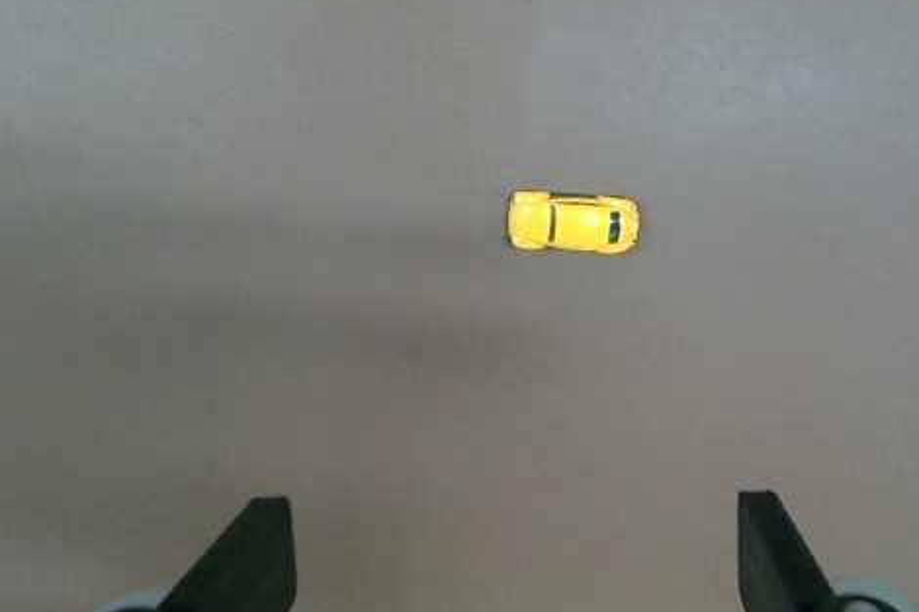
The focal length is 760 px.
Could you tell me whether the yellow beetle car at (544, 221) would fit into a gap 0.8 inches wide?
no

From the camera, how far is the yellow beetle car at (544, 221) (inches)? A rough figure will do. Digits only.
23

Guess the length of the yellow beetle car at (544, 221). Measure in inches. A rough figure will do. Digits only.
4

